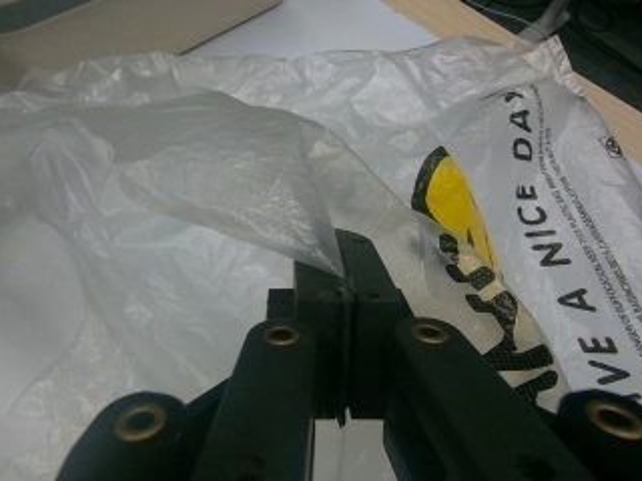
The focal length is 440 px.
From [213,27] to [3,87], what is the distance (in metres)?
0.15

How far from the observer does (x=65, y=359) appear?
0.21 metres

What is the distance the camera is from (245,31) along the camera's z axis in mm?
346

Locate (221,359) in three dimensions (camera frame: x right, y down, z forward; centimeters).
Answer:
(-5.0, 6.0, 21.6)

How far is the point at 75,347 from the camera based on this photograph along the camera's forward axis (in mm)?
212

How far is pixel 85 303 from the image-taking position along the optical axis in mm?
223

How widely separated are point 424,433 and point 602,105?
1.451ft

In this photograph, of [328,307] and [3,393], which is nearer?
[328,307]

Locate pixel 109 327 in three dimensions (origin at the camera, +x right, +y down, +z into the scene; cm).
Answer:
(-11.0, 4.5, 21.8)

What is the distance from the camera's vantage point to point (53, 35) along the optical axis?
227 mm

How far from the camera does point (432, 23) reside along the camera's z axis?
416mm

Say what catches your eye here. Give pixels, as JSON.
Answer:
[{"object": "bag", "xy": [197, 201]}]

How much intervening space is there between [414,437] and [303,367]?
20 millimetres

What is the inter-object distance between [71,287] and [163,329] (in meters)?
0.06

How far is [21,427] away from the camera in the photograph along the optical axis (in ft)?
0.63

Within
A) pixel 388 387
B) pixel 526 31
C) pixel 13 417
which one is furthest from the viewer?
pixel 526 31

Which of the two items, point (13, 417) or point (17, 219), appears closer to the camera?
point (13, 417)

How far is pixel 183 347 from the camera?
0.22m
